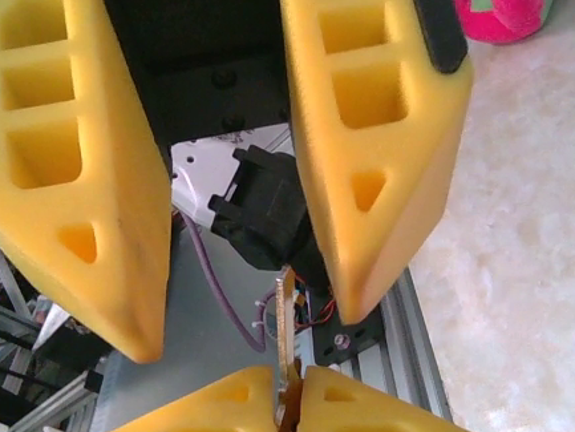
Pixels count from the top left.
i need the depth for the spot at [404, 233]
Its depth is about 7.7 centimeters.
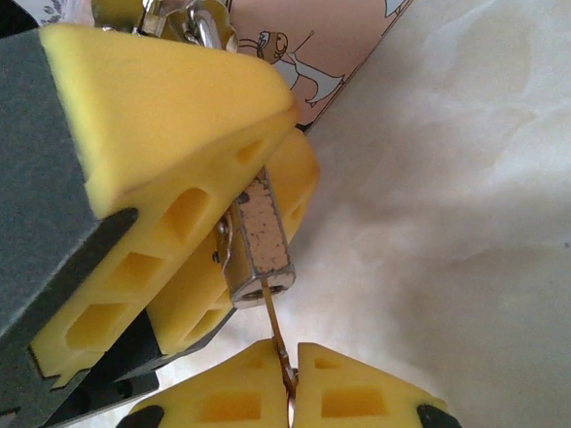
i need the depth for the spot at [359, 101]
Its depth is about 13.2 centimeters.
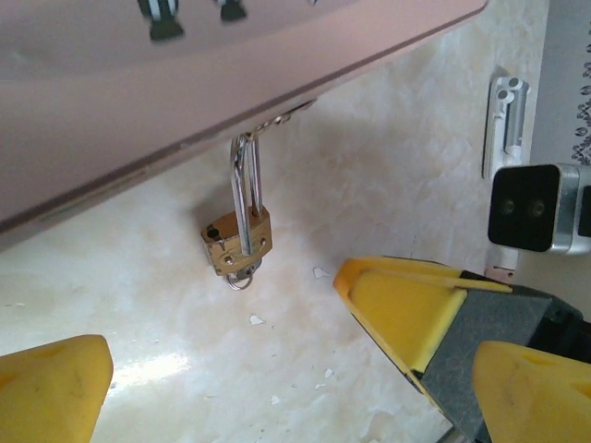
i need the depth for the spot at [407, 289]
Its depth is about 13.6 centimeters.
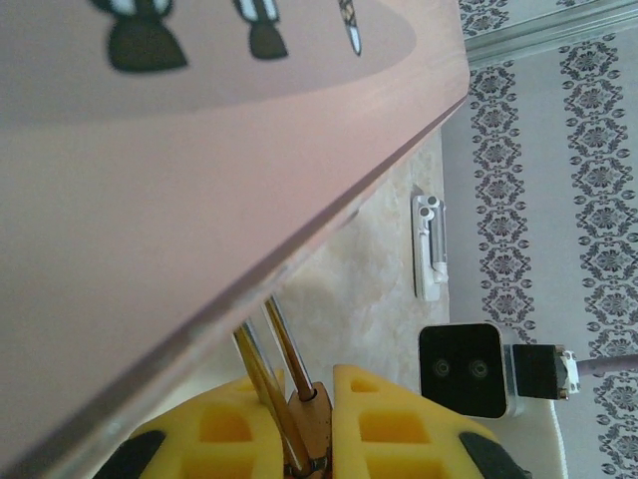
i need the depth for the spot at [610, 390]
Its depth is about 50.8 centimeters.
